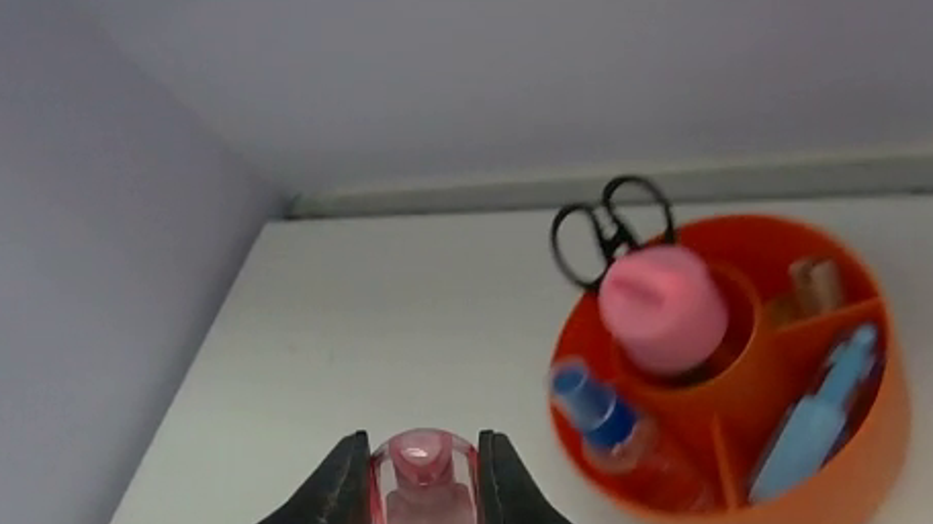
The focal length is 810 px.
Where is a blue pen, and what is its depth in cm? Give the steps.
Pixel: (809, 437)
Edges: (767, 498), (877, 333)
Size in the image = sqrt((877 - 767)^2 + (498 - 333)^2) = 198 px
Physical size ≈ 7.7 cm
Depth = focal length * physical size / size in the image = 810 * 7.7 / 198 = 31.5 cm
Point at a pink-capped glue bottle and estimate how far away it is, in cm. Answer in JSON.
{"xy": [422, 488], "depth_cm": 13.3}
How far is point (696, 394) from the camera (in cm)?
31.7
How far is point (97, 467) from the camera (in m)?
0.696
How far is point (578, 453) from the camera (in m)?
0.363
